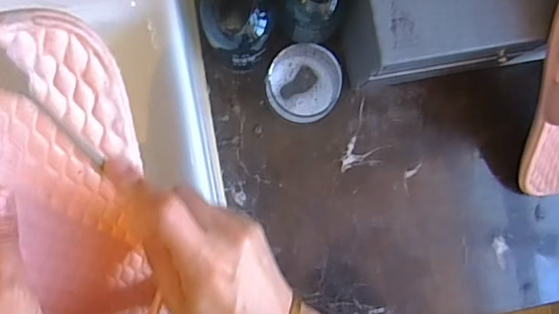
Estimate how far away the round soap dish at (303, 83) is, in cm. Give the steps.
Endpoints: (303, 43), (303, 123)
Actual span ≈ 8.3 cm
Apparent span = 123 − 43 = 80 px
Focal length ≈ 520 px
Distance from the camera = focal length × actual span ÷ apparent span = 520 × 8.3 ÷ 80 = 54.0 cm
